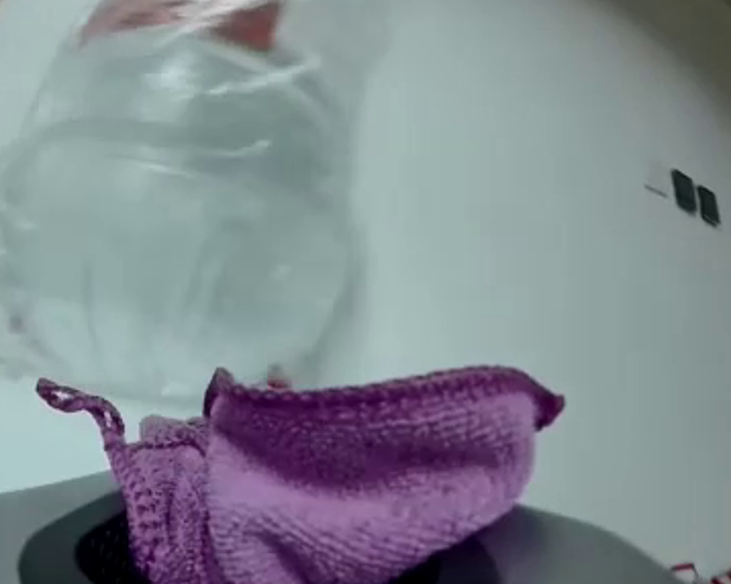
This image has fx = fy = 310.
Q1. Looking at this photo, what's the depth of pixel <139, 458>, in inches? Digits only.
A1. 2.3

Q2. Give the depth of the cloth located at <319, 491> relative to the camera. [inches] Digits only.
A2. 2.5

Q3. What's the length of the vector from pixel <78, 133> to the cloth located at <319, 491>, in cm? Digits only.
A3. 15.8

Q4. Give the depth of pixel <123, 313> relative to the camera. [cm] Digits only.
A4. 10.4

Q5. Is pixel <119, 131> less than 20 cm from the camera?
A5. yes

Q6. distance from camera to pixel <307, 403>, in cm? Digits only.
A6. 6.6

